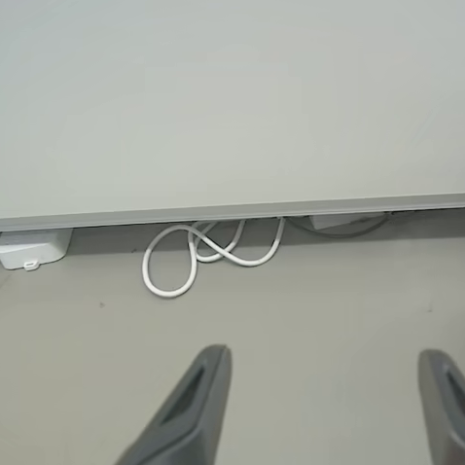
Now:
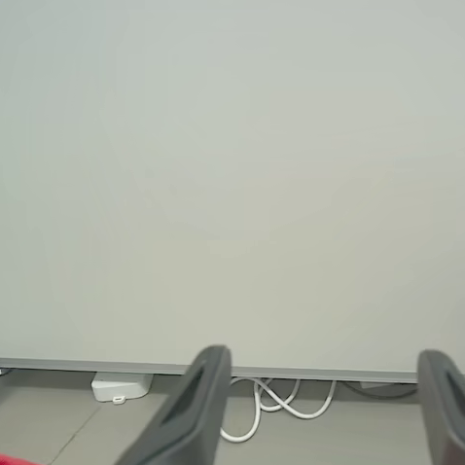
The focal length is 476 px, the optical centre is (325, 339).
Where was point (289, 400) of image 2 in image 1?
[230, 247]
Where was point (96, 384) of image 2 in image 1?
[1, 249]
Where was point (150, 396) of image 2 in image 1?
[69, 258]
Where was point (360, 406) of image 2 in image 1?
[315, 248]
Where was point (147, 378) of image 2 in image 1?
[63, 236]
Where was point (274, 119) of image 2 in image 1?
out of view
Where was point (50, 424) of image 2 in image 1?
out of view
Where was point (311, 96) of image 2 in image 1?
out of view
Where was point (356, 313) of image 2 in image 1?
[295, 121]
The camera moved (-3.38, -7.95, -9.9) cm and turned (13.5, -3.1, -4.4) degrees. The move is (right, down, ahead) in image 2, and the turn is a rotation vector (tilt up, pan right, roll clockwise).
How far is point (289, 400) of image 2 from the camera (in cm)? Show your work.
Match in image 1: (230, 247)
Lens distortion: small
With the camera's turn undone = (230, 247) rotated by (-13.5, 3.1, 4.4) degrees = (261, 355)
Disparity in y = 355 − 400 = -45 px
Pixels from centre = 355 − 339 = 16 px
Depth = (focal length × move down − pixels from centre × move ahead) / disparity = (476 × (-7.95) − 16 × (-9.9)) / (-45) = (-3784.2 − (-158.4)) / (-45) = -3625.8 / (-45) = 80.6 cm
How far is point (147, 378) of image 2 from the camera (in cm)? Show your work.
Match in image 1: (63, 236)
Lens distortion: small
With the camera's turn undone = (63, 236) rotated by (-13.5, 3.1, 4.4) degrees = (106, 333)
Disparity in y = 333 − 378 = -45 px
Pixels from centre = 333 − 339 = -6 px
Depth = (focal length × move down − pixels from centre × move ahead) / disparity = (476 × (-7.95) − (-6) × (-9.9)) / (-45) = (-3784.2 − 59.4) / (-45) = -3843.6 / (-45) = 85.4 cm
